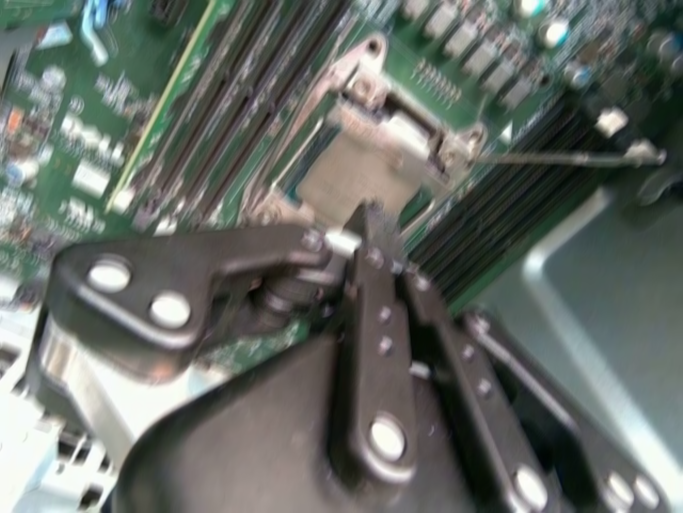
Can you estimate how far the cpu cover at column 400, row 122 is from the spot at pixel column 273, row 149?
2.2 inches.
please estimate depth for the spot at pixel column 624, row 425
5.4 inches.
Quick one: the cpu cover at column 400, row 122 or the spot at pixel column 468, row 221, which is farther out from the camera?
The spot at pixel column 468, row 221.
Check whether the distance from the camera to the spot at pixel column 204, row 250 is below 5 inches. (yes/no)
Yes.
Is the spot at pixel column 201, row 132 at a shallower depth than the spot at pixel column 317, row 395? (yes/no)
No.
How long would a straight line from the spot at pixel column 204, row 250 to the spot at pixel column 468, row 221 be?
5.6 inches.
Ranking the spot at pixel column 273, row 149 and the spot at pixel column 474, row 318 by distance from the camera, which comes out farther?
The spot at pixel column 273, row 149.
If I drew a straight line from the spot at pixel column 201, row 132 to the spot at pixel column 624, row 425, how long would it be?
7.3 inches.
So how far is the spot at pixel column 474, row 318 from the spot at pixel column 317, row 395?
2.5 inches.
